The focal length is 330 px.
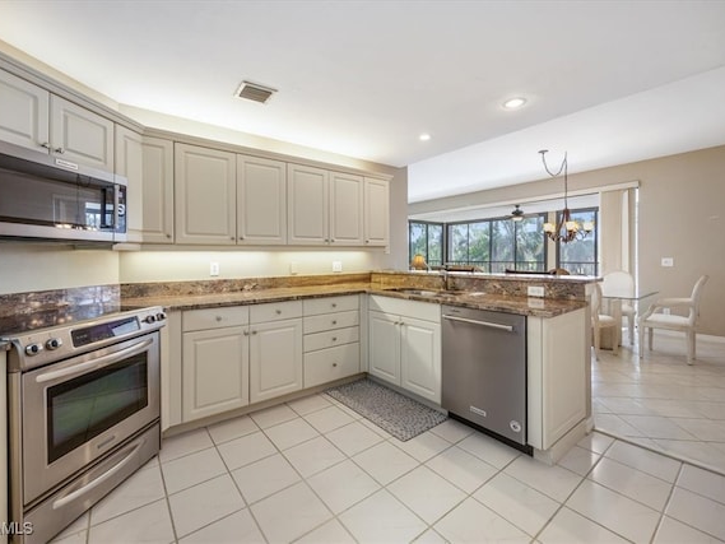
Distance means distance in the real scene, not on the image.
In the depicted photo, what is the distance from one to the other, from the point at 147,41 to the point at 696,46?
3.17 meters

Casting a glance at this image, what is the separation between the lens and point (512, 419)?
2.09 m

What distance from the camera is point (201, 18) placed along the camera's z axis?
169 centimetres

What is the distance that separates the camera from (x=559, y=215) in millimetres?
6949

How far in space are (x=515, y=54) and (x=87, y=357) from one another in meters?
2.89

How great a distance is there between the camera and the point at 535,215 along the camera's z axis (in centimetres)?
743

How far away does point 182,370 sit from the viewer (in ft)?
7.27

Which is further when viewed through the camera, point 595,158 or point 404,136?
point 595,158

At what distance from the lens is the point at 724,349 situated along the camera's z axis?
4303 millimetres

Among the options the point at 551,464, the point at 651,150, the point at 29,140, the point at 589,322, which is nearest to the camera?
the point at 29,140

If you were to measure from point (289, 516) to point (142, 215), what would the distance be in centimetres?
214

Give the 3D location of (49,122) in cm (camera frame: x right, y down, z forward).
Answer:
(-172, -82, 176)

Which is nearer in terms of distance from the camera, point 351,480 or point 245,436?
point 351,480

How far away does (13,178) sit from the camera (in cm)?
154

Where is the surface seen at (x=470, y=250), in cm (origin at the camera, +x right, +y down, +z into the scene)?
(288, -58, 898)

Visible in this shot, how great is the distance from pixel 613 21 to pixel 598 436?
2.52 metres

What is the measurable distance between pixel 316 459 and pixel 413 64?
8.38 ft

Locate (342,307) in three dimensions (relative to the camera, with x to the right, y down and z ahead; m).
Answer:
(-0.19, 0.33, 3.06)

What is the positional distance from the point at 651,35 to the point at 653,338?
4.14 metres

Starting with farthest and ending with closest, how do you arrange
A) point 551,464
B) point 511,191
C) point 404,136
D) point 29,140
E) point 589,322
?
point 511,191 → point 404,136 → point 589,322 → point 551,464 → point 29,140

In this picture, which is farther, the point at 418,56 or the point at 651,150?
the point at 651,150

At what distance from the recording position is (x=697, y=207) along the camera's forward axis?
4735 mm

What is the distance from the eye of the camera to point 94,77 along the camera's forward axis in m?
2.16
